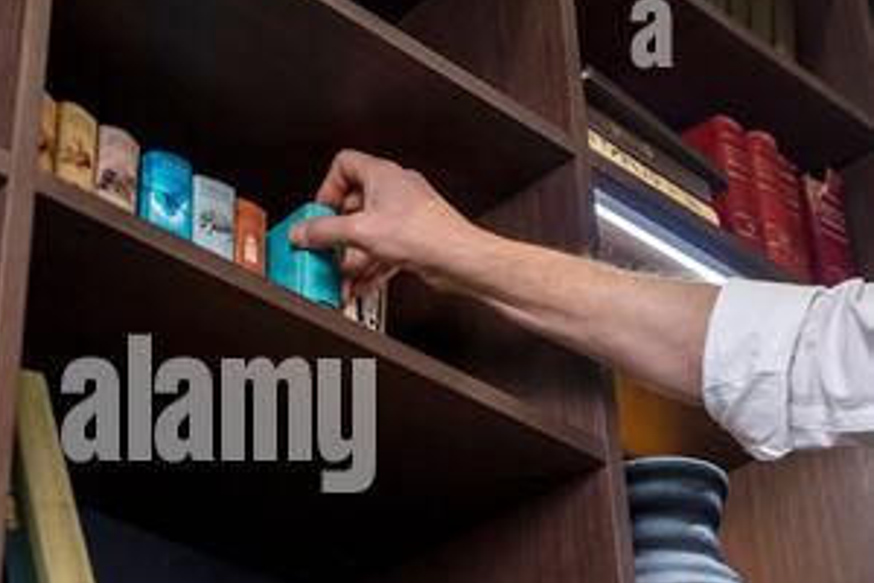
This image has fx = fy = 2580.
### I want to know how far the book seen at (53,520) is from the camera.
About 6.9 ft.

### Which is further into the scene, the red book seen at (738,176) or the shirt cuff?
The red book.

### Say how far the red book seen at (738,176) is from the book seen at (53,520).
About 4.1 ft.

### Find the distance between the point at (269,106) and the camera.
About 8.4 ft.

### Need depth of the point at (869,467) from the camera.
About 9.1 ft.

### Can you tell how far the point at (511,467) is from the camera?
About 8.0 ft.

